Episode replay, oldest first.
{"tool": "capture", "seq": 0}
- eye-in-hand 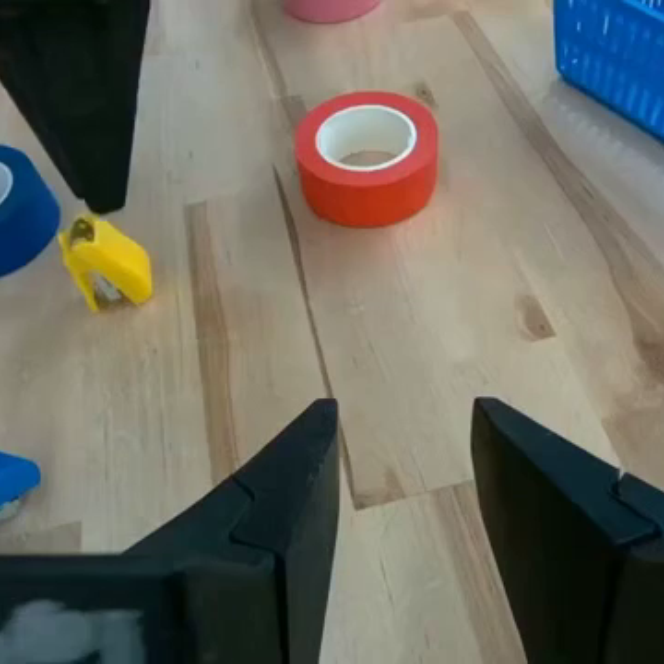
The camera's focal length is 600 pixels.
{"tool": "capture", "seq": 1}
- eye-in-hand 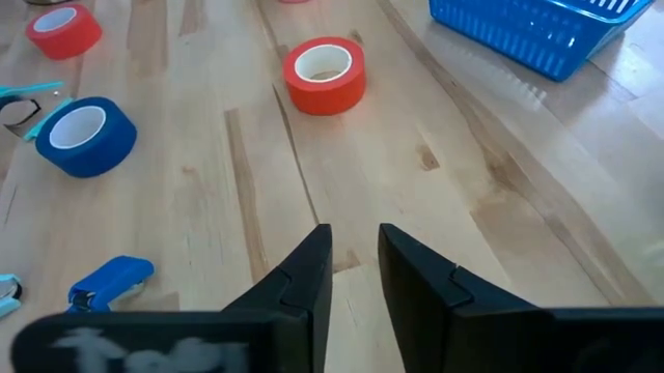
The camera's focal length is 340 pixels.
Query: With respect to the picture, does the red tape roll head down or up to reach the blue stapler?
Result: Down.
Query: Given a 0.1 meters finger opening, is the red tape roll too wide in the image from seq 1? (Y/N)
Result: N.
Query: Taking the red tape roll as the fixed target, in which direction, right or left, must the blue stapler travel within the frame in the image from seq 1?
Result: Right.
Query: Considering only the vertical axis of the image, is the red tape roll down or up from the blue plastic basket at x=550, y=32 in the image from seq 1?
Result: Down.
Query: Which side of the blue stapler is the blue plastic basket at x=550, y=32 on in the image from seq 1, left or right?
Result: Right.
